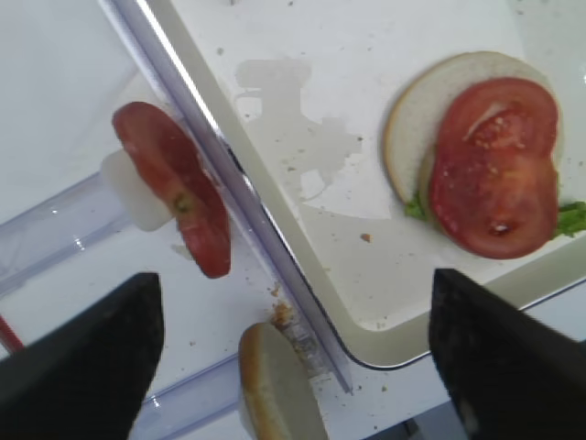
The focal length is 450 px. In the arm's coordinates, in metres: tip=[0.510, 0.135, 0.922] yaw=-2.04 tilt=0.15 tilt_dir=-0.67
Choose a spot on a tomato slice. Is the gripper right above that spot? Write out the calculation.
Tomato slice: pixel (163, 153)
Where the gripper would land: (286, 191)
Gap right in the image ≈ -0.055 m
Gap up in the image ≈ 0.031 m
Image right, in the arm's axes = (cos(yaw), sin(yaw)) = (cos(-2.04), sin(-2.04)) = (-0.452, -0.892)
Image up, in the arm's axes = (-sin(yaw), cos(yaw)) = (0.892, -0.452)
Move = gap right * image right + gap up * image up = -0.055 * (-0.452, -0.892) + 0.031 * (0.892, -0.452) = (0.053, 0.035) m
New position = tip + move = (0.510, 0.135) + (0.053, 0.035) = (0.563, 0.170) m
Length of the move = sqrt(0.053^2 + 0.035^2) = 0.064 m
Lined up (within 0.02 m)? 0.064 >= 0.02, so no
